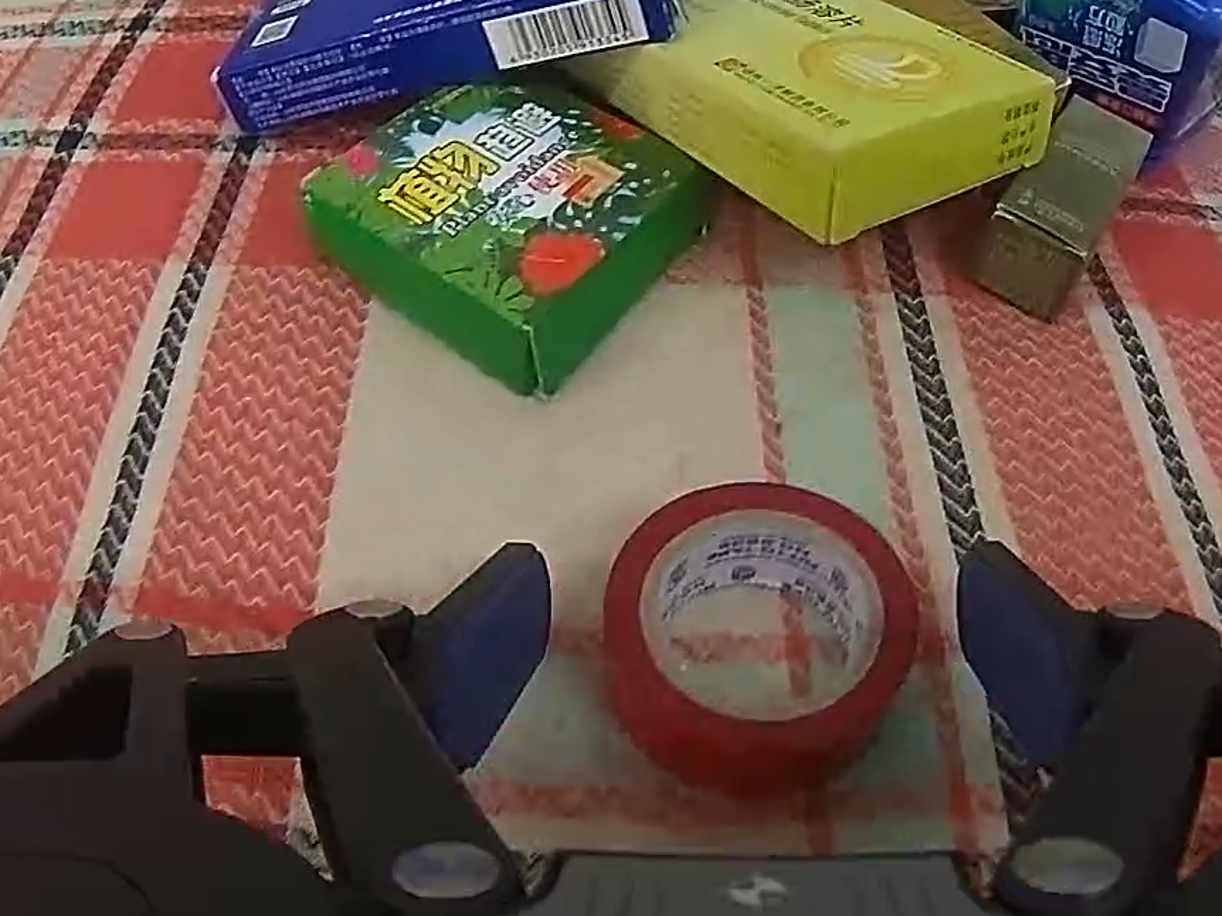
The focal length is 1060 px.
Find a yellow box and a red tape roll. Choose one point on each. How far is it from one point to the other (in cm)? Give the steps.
Yellow box: pixel (835, 104), depth: about 19.9 cm
Red tape roll: pixel (771, 539), depth: about 16.0 cm
Offset across the image: about 7.6 cm
Depth offset = 19.9 - 16.0 = 3.9 cm
Distance = sqrt(offset across the image^2 + depth offset^2) = sqrt(7.6^2 + 3.9^2) = 8.5 cm
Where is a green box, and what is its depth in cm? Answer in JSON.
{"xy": [512, 220], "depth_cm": 20.0}
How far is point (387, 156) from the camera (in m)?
0.205
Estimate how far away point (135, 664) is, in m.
0.079
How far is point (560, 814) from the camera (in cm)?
14.0
